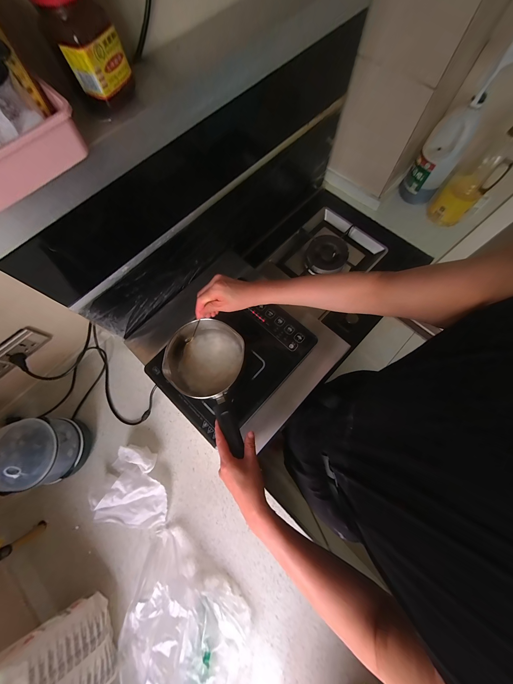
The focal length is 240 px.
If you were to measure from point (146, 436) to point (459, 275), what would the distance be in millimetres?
757

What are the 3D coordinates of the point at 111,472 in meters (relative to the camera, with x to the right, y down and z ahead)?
(-0.390, 0.353, 0.637)

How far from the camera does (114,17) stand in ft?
1.145

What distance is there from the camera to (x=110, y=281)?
1.646 ft

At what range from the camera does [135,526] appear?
23.84 inches

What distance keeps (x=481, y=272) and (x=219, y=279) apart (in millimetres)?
348

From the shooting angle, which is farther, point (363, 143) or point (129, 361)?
point (363, 143)

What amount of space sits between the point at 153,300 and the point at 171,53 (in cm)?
46.8

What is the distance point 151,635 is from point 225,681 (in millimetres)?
193

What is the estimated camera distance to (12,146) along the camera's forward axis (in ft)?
0.888

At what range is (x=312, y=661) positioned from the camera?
1.709 feet

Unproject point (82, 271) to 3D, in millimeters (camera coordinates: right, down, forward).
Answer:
(-475, -193, 643)

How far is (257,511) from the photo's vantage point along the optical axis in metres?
0.359

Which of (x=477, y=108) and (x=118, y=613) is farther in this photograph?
(x=477, y=108)

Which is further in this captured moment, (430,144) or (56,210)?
(430,144)

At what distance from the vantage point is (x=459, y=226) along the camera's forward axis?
100.5cm

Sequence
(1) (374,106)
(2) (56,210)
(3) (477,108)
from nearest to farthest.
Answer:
(2) (56,210), (3) (477,108), (1) (374,106)

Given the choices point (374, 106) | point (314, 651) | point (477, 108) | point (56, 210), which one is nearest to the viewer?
point (56, 210)

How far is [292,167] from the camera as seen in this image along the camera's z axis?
0.828 metres

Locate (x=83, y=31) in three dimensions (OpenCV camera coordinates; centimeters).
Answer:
(-20.3, -36.6, 27.8)

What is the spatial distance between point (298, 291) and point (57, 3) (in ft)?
1.453

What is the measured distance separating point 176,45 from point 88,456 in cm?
90.6

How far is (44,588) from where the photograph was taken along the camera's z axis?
577 millimetres
